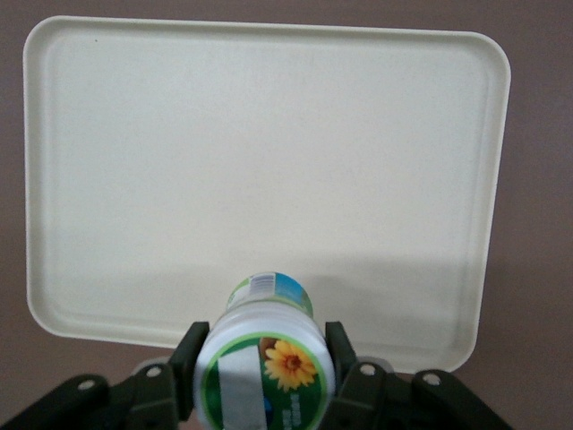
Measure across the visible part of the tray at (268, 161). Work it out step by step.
Real span ≈ 38.7 cm
Opposite edges: (26, 185), (494, 204)
Apparent span = √((494 - 26)² + (204 - 185)²) = 468 px
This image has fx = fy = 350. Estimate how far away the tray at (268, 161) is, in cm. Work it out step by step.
Distance = focal length × real span / apparent span = 350 × 38.7 / 468 = 28.9 cm
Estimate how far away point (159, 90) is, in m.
0.283
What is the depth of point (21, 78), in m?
0.291
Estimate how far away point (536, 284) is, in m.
0.279
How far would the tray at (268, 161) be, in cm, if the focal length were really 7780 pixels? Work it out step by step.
Distance = focal length × real span / apparent span = 7780 × 38.7 / 468 = 643.3 cm
